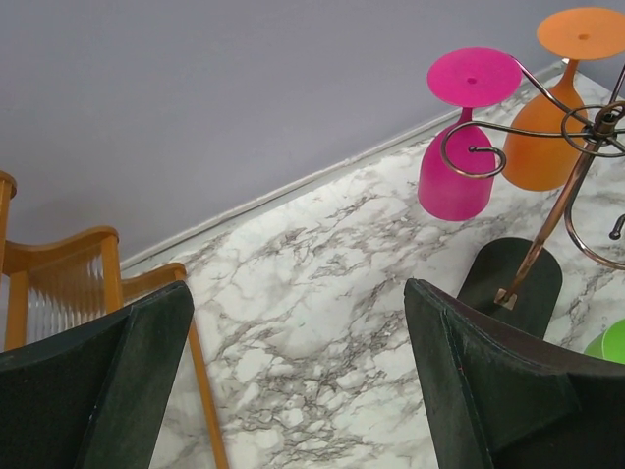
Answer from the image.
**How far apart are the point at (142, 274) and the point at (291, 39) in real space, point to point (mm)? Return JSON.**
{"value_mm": 435}

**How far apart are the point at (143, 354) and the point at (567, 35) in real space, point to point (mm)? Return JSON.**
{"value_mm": 411}

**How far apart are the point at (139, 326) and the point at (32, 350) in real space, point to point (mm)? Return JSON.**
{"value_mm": 26}

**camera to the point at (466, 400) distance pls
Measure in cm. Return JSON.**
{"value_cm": 9.1}

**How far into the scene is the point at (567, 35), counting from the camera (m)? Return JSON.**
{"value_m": 0.335}

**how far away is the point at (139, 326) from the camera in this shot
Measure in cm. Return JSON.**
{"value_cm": 10.3}

